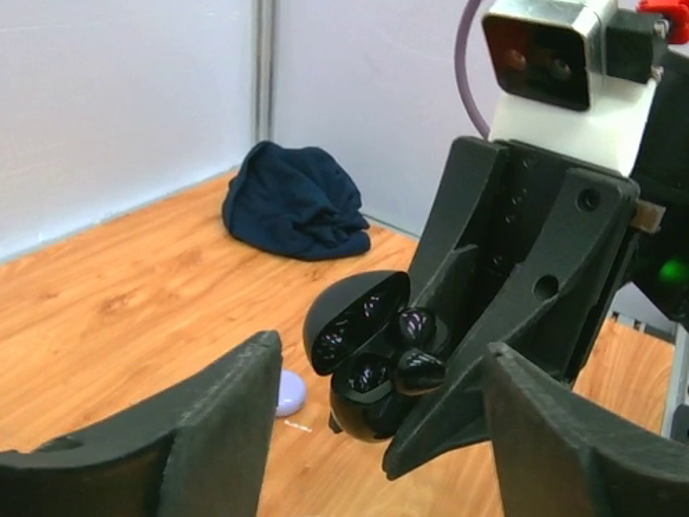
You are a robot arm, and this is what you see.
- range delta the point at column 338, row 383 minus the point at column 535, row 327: -3.4 cm
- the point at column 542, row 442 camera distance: 8.7 cm
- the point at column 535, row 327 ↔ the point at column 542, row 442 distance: 11.5 cm
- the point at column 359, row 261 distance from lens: 72.7 cm
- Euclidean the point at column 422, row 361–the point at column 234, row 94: 82.5 cm
